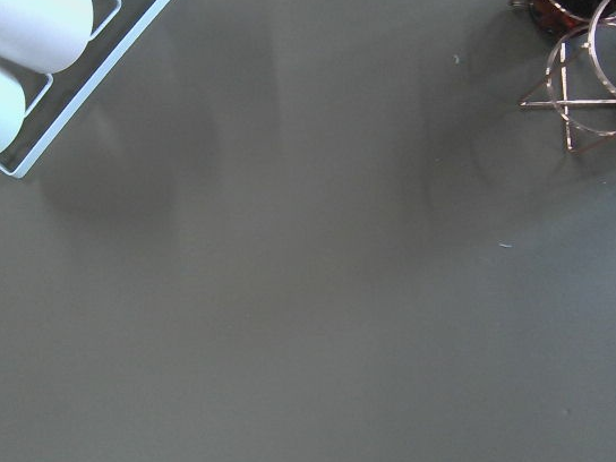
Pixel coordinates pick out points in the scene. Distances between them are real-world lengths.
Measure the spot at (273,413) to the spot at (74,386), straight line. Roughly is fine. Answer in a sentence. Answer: Between the spot at (273,413) and the spot at (74,386), the distance is 0.16 m.
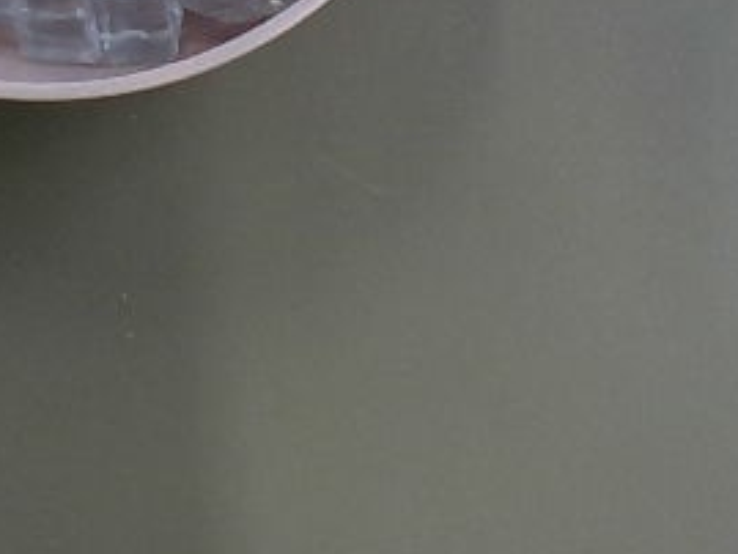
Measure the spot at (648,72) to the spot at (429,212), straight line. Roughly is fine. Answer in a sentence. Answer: Between the spot at (648,72) and the spot at (429,212), the distance is 0.08 m.
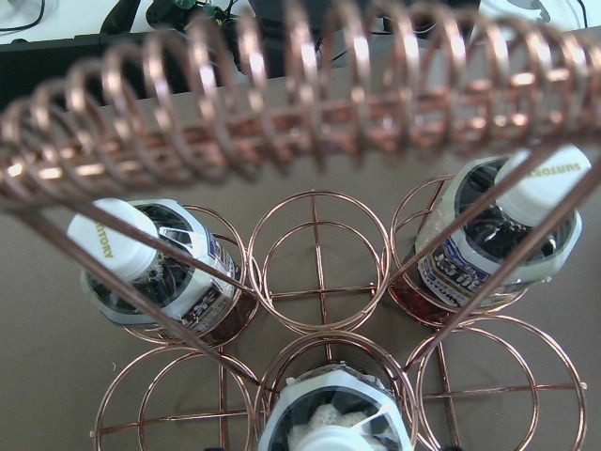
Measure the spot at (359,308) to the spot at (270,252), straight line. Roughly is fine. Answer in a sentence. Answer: Between the spot at (359,308) and the spot at (270,252), the distance is 0.09 m.
